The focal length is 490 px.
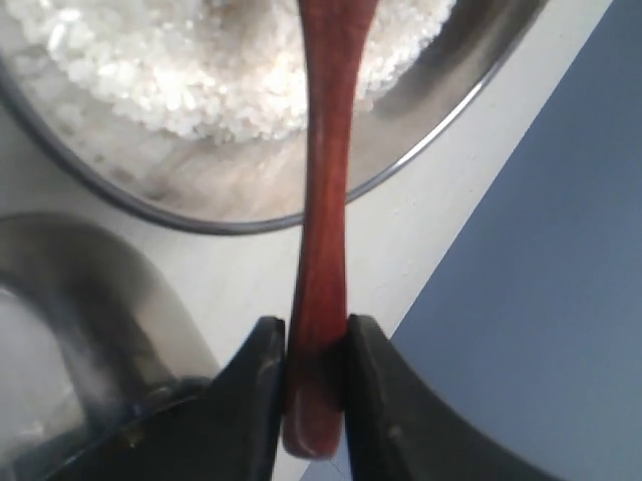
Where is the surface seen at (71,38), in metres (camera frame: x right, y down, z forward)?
(-0.042, -0.031, 0.084)

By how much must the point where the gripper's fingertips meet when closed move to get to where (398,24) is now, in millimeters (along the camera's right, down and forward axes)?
(22, -85, 15)

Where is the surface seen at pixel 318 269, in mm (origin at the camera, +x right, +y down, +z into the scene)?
(0, 10, 101)

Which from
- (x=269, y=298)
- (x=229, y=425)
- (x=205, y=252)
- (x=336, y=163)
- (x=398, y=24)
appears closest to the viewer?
(x=229, y=425)

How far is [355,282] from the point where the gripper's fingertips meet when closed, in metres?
0.233

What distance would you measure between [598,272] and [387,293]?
0.552 feet

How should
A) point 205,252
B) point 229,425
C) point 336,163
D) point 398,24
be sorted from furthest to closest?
point 205,252
point 398,24
point 336,163
point 229,425

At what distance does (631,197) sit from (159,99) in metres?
0.385

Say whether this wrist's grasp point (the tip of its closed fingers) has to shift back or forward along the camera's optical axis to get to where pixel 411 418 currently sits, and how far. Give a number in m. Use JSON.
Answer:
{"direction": "back", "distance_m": 0.045}

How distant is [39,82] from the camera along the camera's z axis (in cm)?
8.8

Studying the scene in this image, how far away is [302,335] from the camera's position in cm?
10.3

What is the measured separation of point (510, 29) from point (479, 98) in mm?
173

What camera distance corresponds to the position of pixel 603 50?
368 millimetres

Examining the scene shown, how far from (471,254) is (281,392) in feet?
1.277

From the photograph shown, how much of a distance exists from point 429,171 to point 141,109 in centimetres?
24.1

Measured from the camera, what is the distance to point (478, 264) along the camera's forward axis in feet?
1.501

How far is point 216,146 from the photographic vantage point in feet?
0.404

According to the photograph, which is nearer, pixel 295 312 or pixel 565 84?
pixel 295 312

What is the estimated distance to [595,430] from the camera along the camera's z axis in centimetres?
42.5

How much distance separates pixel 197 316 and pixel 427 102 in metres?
0.154

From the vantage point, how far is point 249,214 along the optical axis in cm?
11.1

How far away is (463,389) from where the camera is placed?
49.1 centimetres

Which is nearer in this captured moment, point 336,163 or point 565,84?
point 336,163

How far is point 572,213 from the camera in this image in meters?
0.404

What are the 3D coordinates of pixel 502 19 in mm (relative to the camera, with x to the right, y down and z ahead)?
(49, -54, 135)

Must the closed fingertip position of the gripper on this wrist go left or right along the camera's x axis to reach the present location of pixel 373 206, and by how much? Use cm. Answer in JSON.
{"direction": "right", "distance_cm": 3.3}

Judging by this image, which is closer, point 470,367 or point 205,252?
point 205,252
